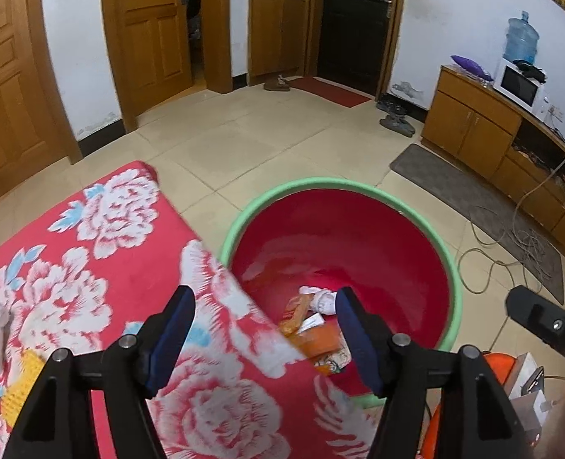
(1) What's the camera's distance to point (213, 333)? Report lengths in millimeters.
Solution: Approximately 169 mm.
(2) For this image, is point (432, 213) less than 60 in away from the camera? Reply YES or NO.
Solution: YES.
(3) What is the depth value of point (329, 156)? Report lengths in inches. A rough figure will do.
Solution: Approximately 52 in.
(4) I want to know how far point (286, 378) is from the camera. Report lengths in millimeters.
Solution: Approximately 151 mm.
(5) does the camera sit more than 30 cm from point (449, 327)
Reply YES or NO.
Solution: NO.
